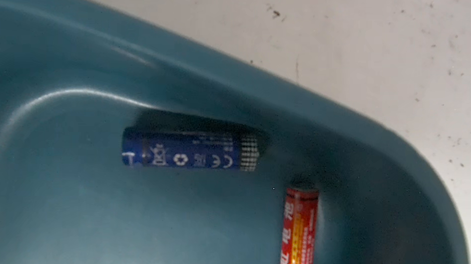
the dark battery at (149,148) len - 2 inches.
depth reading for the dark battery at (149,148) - 5 inches.
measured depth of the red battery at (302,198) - 5 inches.
